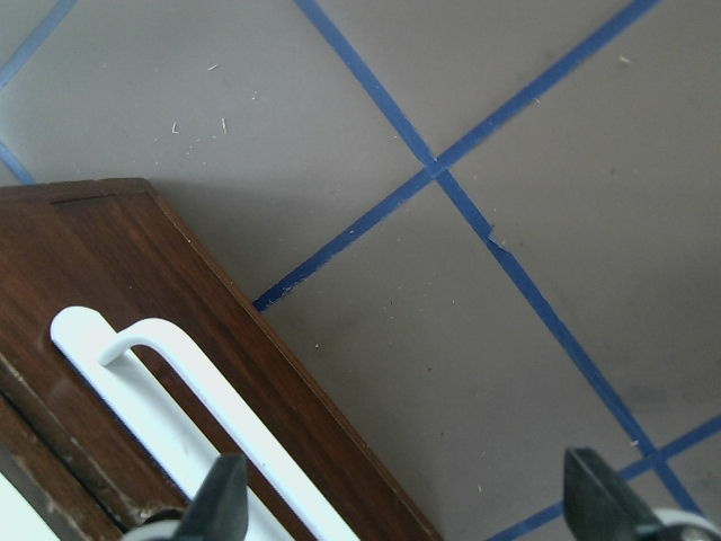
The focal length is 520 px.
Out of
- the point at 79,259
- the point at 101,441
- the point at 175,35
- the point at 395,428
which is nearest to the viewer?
the point at 101,441

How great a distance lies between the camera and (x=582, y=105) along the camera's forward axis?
0.308 m

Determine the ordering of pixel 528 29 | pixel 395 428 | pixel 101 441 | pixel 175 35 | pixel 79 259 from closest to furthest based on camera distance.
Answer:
pixel 101 441 → pixel 79 259 → pixel 528 29 → pixel 175 35 → pixel 395 428

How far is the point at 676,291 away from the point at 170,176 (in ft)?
1.105

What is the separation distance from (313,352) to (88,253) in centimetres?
16.6

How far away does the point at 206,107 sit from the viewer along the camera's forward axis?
34.5cm

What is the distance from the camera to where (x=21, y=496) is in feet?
0.559

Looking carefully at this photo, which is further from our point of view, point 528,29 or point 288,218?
point 288,218

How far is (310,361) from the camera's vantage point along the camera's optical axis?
37.3 centimetres

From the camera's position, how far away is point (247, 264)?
0.364 metres

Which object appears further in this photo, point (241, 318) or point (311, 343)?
point (311, 343)

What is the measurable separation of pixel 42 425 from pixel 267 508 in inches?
4.27

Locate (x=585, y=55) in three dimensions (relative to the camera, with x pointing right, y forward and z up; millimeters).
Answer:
(129, 302, 126)

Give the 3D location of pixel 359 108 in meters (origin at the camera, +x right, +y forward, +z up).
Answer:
(-0.001, 0.329, 0.103)

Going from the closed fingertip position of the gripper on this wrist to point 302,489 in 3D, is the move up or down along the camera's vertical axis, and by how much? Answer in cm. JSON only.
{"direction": "down", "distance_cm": 3.0}

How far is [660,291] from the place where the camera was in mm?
324

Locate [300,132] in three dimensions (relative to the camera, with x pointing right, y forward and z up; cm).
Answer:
(-4.0, 33.8, 9.1)

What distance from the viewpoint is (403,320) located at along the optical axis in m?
0.355

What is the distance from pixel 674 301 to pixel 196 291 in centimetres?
29.5

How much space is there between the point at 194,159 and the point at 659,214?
29.8 centimetres

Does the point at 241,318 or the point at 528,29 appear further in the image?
the point at 241,318

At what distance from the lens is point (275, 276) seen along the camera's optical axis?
363mm

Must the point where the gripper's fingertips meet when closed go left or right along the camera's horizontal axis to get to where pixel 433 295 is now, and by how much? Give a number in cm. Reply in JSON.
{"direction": "right", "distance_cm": 3.5}

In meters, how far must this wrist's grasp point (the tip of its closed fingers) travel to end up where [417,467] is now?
0.234

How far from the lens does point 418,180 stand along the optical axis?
1.093ft

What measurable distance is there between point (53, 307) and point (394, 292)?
0.203m

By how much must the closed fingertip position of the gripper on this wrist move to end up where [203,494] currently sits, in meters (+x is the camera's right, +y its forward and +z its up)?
(-0.049, -0.038, 0.006)
